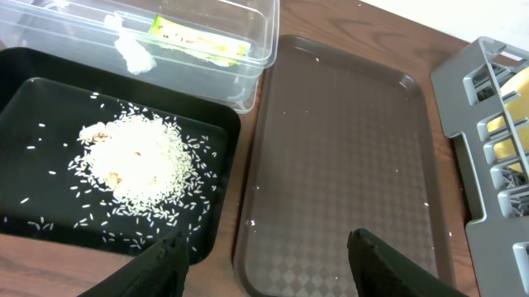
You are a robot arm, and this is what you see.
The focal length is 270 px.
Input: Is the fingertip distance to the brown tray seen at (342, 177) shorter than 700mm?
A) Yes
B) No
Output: A) Yes
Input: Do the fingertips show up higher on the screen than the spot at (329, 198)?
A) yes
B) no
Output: B) no
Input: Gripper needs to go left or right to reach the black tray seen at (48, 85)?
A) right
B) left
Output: B) left
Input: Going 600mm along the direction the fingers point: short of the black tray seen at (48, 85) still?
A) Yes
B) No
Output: B) No
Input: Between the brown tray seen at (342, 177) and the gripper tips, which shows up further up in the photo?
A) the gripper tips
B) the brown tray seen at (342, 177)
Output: B) the brown tray seen at (342, 177)
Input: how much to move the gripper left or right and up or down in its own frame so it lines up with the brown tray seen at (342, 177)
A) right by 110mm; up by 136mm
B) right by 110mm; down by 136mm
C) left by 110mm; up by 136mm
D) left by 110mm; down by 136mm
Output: B) right by 110mm; down by 136mm
